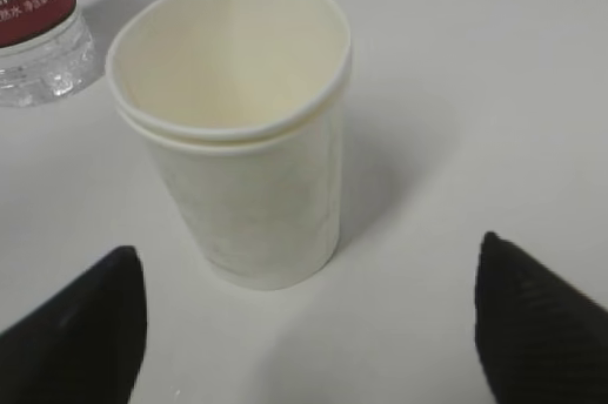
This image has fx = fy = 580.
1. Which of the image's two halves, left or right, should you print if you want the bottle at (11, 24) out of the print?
right
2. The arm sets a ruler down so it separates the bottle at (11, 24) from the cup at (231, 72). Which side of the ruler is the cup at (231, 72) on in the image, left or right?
right
